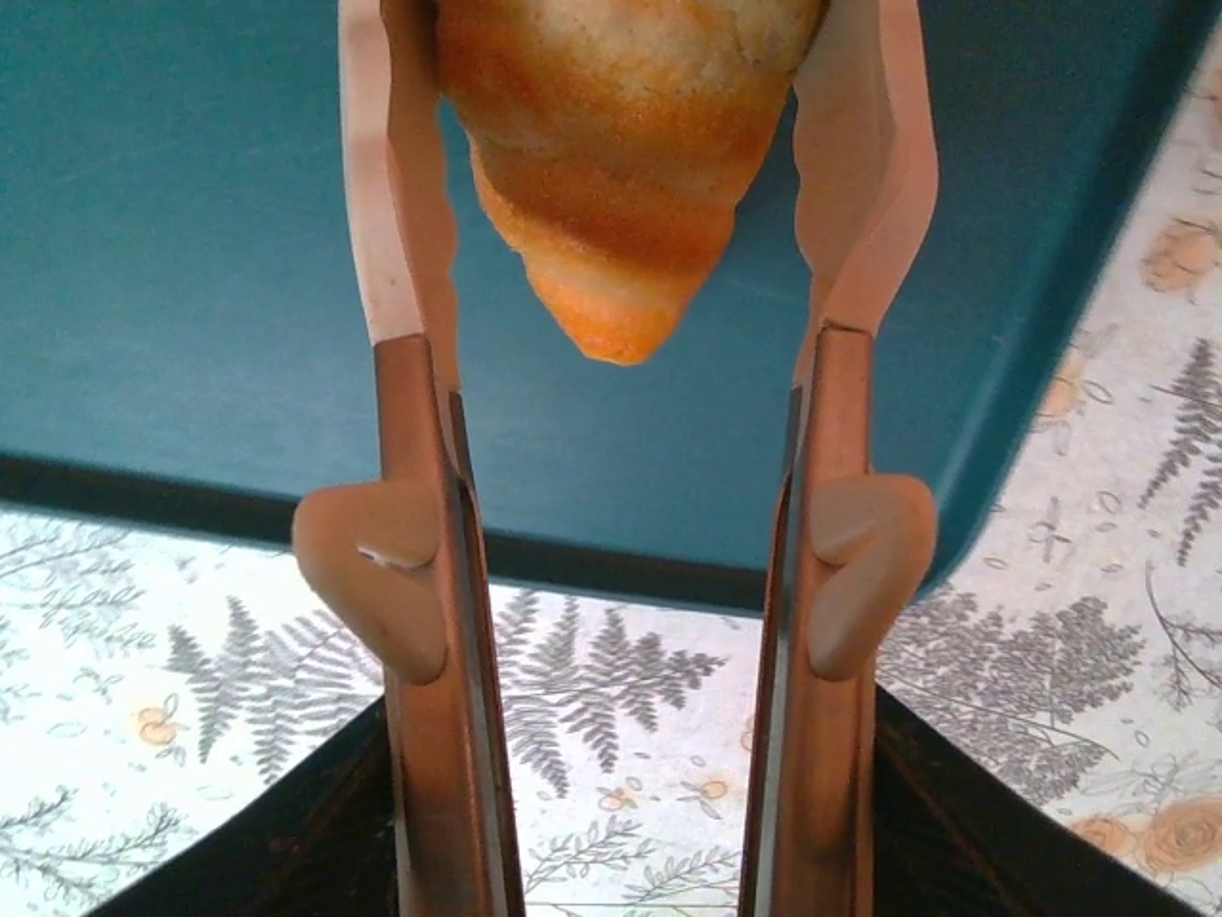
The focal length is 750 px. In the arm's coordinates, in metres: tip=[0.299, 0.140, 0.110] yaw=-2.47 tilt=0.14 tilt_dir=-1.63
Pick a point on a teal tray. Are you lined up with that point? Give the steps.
Teal tray: at (188, 377)
Going straight down, the gripper lands at: (588, 455)
Error right in the image: about -0.092 m
Error up in the image: about 0.024 m
Image right, in the arm's axes = (cos(yaw), sin(yaw)) = (cos(-2.47), sin(-2.47)) = (-0.783, -0.622)
Image up, in the arm's axes = (-sin(yaw), cos(yaw)) = (0.622, -0.783)
Move = error right * image right + error up * image up = -0.092 * (-0.783, -0.622) + 0.024 * (0.622, -0.783) = (0.087, 0.038) m
Goal = tip + move = (0.299, 0.140) + (0.087, 0.038) = (0.386, 0.178) m
Length of the move = sqrt(0.087^2 + 0.038^2) = 0.095 m
Lined up (within 0.02 m)? 0.095 >= 0.02, so no
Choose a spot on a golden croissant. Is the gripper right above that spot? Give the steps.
Golden croissant: at (621, 119)
Going straight down, the gripper lands at: (588, 455)
Error right in the image: about 0.004 m
Error up in the image: about 0.073 m
Image right, in the arm's axes = (cos(yaw), sin(yaw)) = (cos(-2.47), sin(-2.47)) = (-0.783, -0.622)
Image up, in the arm's axes = (-sin(yaw), cos(yaw)) = (0.622, -0.783)
Move = error right * image right + error up * image up = 0.004 * (-0.783, -0.622) + 0.073 * (0.622, -0.783) = (0.042, -0.060) m
Goal = tip + move = (0.299, 0.140) + (0.042, -0.060) = (0.341, 0.080) m
Length of the move = sqrt(0.042^2 + (-0.060)^2) = 0.073 m
Lined up (within 0.02 m)? 0.073 >= 0.02, so no
